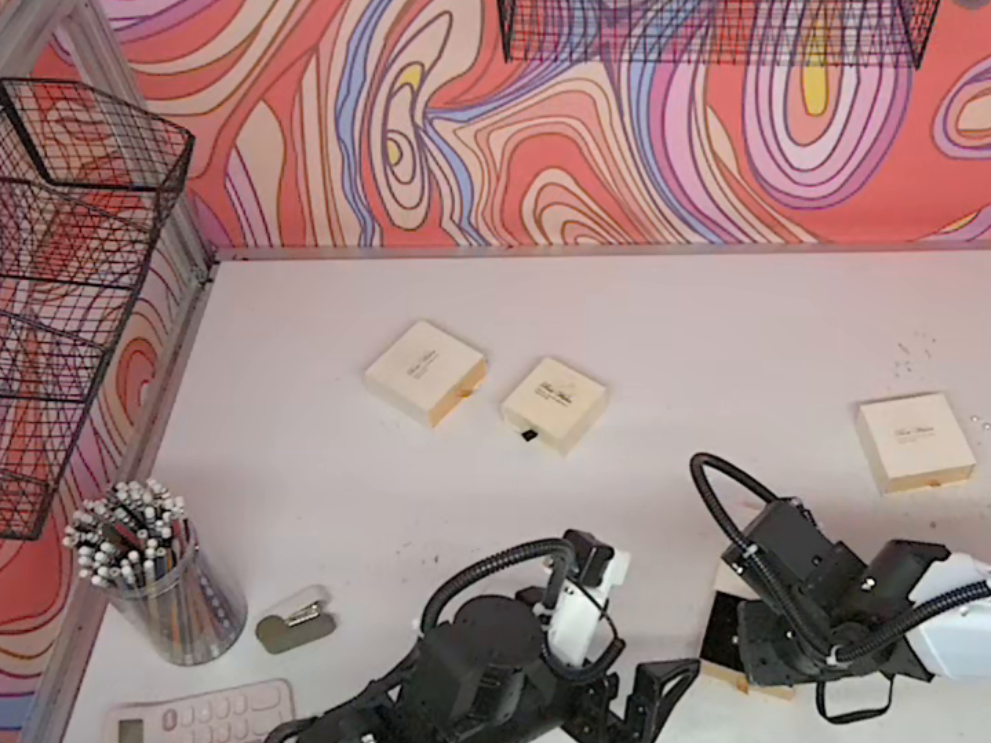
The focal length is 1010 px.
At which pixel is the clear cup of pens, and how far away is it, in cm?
(139, 547), 77.6 cm
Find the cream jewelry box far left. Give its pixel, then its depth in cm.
(429, 370), 106.5 cm
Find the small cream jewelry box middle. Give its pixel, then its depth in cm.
(553, 403), 104.3 cm
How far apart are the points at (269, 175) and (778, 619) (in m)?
0.77
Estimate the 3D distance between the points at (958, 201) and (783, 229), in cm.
21.1
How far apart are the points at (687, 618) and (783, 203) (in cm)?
53.4
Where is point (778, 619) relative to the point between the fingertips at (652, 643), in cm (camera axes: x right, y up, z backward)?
10.0, 1.5, -1.3
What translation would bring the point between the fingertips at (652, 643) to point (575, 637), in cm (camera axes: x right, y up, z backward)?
-5.5, 3.1, 9.4
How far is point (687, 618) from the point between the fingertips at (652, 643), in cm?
13.3
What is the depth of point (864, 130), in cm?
114.0
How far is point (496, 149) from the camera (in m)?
1.15
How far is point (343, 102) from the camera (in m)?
1.10
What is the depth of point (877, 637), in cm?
62.7
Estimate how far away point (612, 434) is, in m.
1.06
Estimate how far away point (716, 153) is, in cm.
116.4
